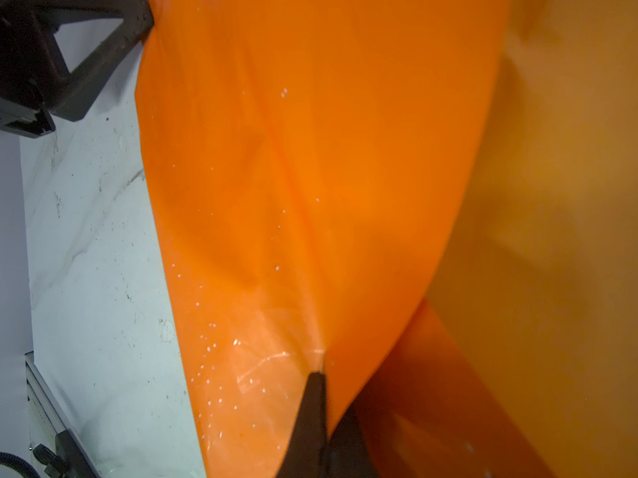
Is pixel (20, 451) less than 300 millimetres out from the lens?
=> no
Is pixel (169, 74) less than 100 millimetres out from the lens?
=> no
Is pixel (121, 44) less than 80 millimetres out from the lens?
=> no
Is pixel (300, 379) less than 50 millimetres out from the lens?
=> no
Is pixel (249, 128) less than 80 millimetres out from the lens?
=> no
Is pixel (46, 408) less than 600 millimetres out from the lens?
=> yes
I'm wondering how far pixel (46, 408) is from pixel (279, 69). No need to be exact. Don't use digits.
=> five hundred fifty-five millimetres
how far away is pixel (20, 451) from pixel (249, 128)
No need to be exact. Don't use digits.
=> seven hundred twenty-six millimetres
